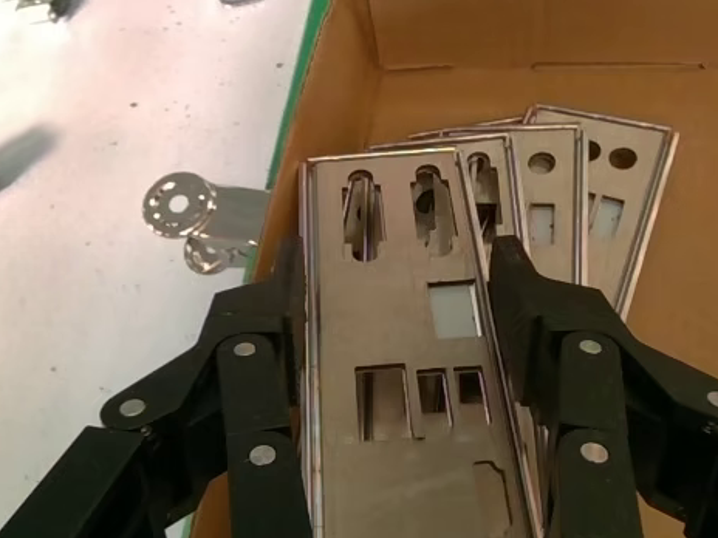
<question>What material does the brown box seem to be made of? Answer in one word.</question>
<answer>Cardboard</answer>
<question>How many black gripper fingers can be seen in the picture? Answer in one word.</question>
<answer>Two</answer>
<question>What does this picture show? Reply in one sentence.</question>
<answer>A black two-fingered gripper is positioned around flat metal panels with cut-out holes in a cardboard box, with shiny metal parts lying on a white surface beside it.</answer>
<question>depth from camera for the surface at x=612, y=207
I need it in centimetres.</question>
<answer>20.1 centimeters</answer>
